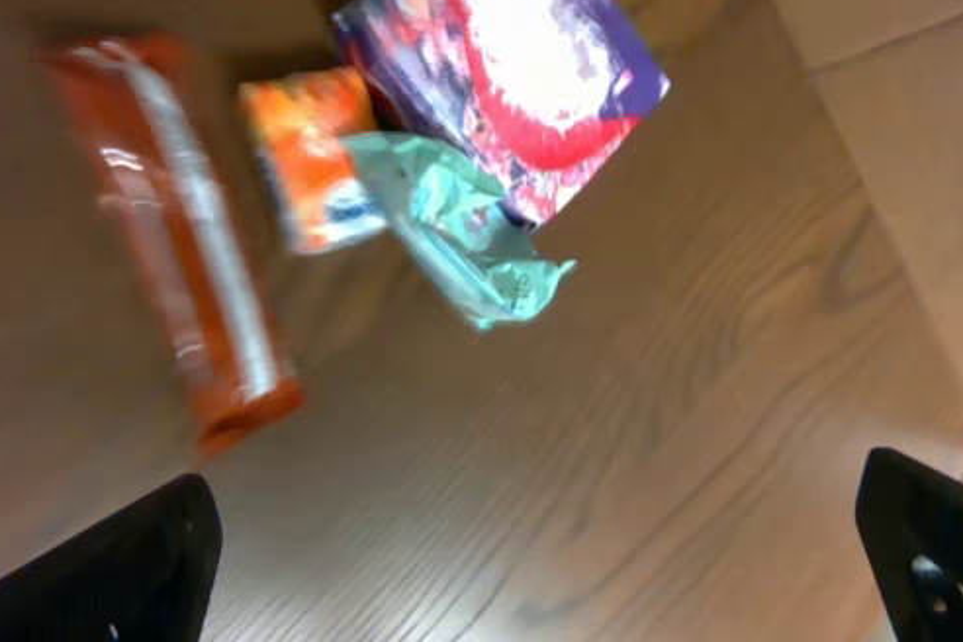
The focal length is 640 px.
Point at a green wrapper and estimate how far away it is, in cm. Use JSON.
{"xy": [468, 241], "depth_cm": 28.4}
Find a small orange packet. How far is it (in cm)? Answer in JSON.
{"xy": [308, 153], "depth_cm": 27.9}
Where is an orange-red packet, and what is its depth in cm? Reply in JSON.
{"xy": [175, 261], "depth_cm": 26.2}
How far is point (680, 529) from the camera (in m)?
0.410
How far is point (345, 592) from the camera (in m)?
0.314
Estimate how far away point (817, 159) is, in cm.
47.1
